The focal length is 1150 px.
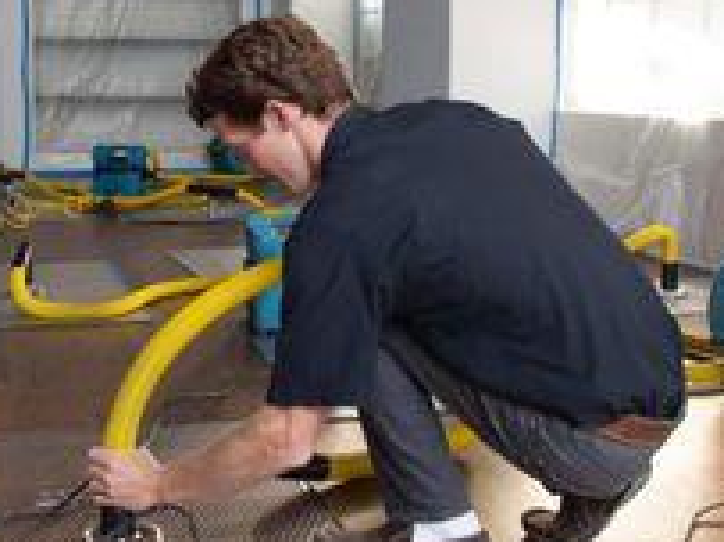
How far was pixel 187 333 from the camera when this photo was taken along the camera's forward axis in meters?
1.63

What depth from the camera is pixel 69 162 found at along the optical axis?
8033 millimetres

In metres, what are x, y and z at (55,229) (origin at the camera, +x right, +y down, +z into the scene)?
(-1.44, -0.19, 5.30)

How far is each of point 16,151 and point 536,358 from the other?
6924 millimetres

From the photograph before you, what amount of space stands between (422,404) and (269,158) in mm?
431

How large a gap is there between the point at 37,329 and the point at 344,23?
5.31m

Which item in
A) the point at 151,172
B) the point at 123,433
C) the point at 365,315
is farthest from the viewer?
the point at 151,172

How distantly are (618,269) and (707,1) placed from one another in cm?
287

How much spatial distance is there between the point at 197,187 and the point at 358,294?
17.9 feet

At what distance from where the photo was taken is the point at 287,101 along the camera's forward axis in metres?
1.46

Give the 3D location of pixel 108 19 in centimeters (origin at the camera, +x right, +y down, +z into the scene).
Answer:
(-181, -180, 797)

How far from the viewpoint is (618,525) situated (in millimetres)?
1977

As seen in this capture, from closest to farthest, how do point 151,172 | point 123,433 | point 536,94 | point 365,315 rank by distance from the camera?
point 365,315 → point 123,433 → point 536,94 → point 151,172

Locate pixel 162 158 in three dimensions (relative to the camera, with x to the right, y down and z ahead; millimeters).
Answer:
(-1470, -828, 8288)

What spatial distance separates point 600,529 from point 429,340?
1.55 ft

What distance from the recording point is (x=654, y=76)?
15.0 feet

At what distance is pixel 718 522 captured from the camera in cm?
201

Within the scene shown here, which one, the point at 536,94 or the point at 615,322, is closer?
the point at 615,322

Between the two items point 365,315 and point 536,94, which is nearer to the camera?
point 365,315

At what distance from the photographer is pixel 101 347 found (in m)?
3.02

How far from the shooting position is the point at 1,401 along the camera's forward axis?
255 centimetres

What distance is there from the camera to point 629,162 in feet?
15.6

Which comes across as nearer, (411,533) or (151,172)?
(411,533)
